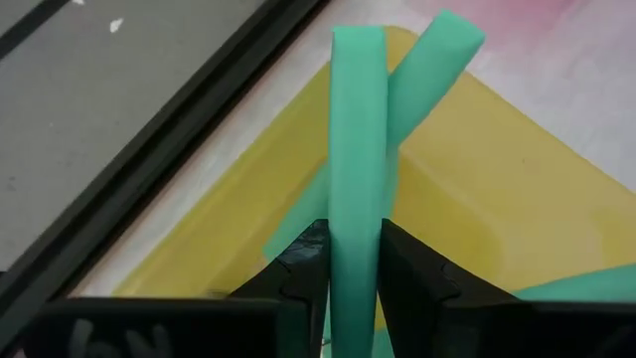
Q1. How far is it from the point at (583, 113) over to the point at (538, 181)?
A. 93 mm
B. 59 mm
A1. B

Q2. Does the point at (538, 181) lie beyond 90 mm of the camera?
A. Yes
B. No
A2. A

Q3. I need to know if the point at (430, 328) is closer than 100 mm to the camera.
A. Yes
B. No
A3. A

Q4. Please report the distance between the lens and the point at (583, 113).
A. 61 mm
B. 132 mm
C. 89 mm
D. 194 mm
A4. D

Q5. Where along the depth axis is the point at (348, 208), counting from the camera?
A. 94 mm
B. 198 mm
C. 419 mm
A5. A

Q6. Depth reading at the point at (319, 145)?
A. 551 mm
B. 313 mm
C. 972 mm
D. 177 mm
A6. D

